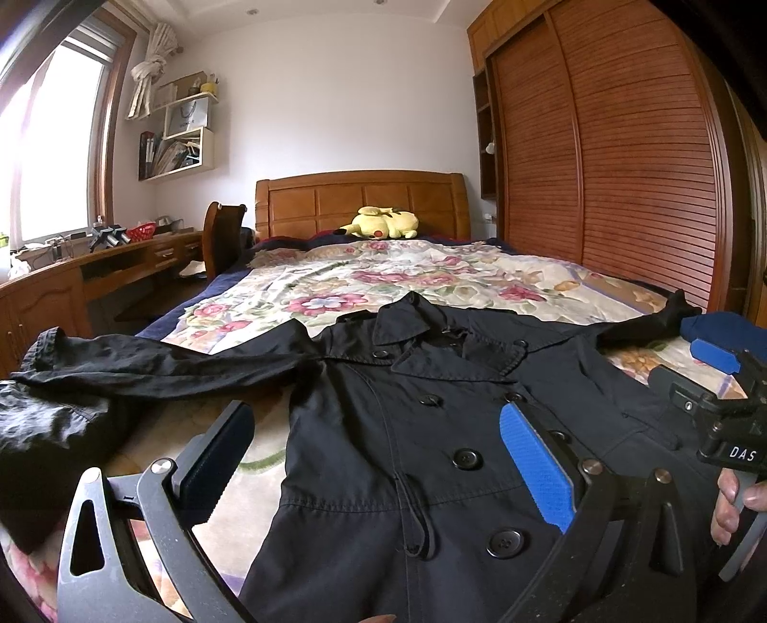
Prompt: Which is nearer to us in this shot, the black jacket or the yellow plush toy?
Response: the black jacket

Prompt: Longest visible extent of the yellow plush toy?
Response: roughly 38.1 centimetres

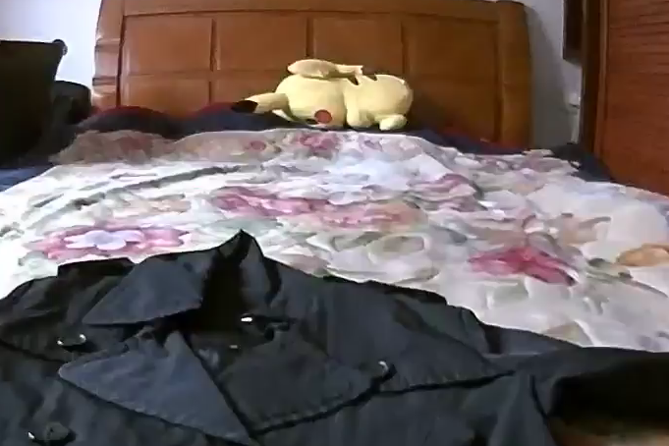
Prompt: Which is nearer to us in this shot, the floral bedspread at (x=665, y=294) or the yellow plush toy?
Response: the floral bedspread

